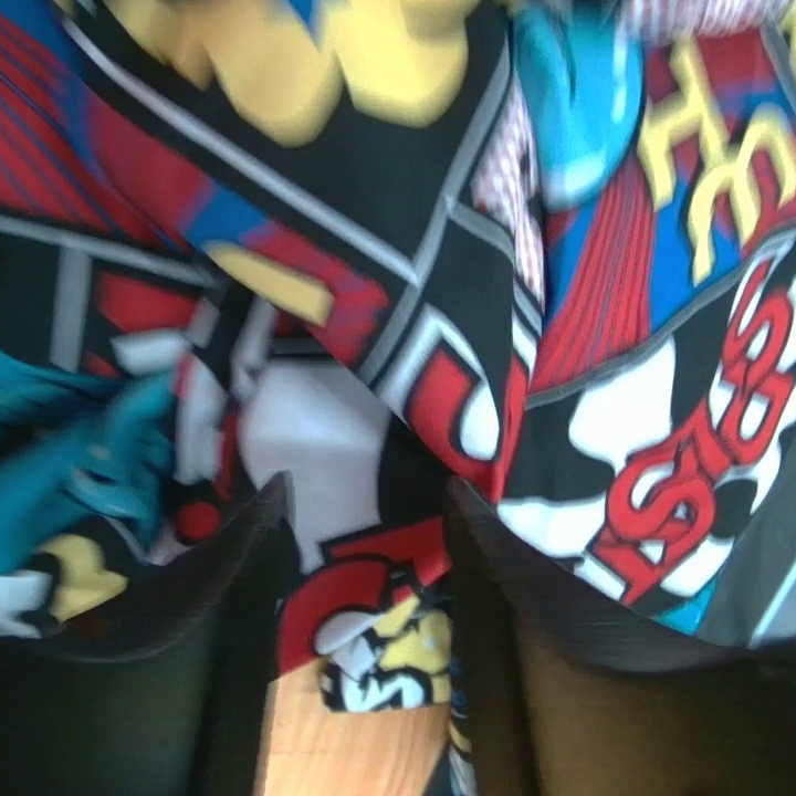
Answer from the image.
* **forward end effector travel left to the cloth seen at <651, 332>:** 55 mm.
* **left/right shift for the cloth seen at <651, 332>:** 74 mm right.
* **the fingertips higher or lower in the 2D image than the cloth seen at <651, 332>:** Lower.
